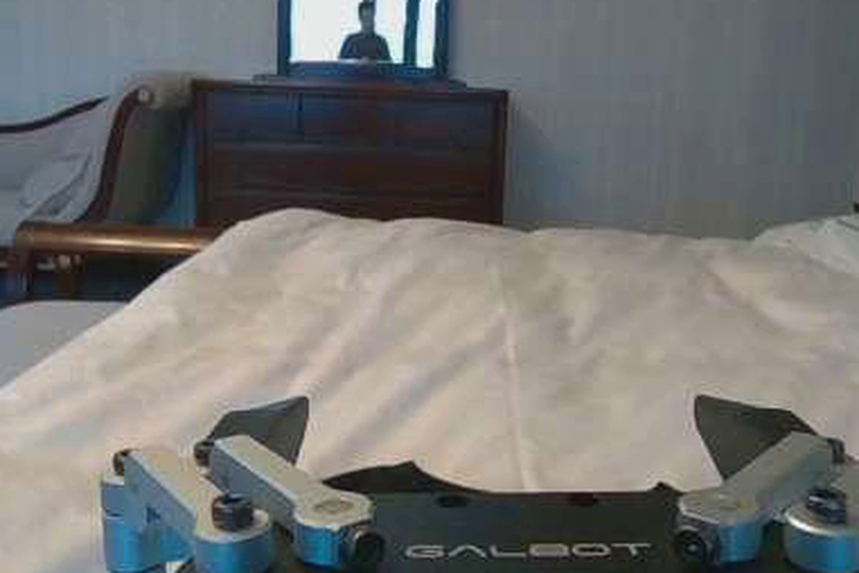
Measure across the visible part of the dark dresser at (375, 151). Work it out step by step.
Real size ≈ 112.9 cm
Endpoints: (197, 154), (504, 149)
Size in the image = √((504 − 197)² + (154 − 149)²) = 307 px
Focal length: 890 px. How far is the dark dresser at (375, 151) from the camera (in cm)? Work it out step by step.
Distance from the camera = focal length × real size / size in the image = 890 × 112.9 / 307 = 327.3 cm
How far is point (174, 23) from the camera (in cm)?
368.1
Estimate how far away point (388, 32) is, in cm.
366.2
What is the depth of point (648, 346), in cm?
101.5
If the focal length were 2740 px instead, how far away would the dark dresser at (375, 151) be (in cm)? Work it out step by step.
Distance from the camera = focal length × real size / size in the image = 2740 × 112.9 / 307 = 1007.6 cm
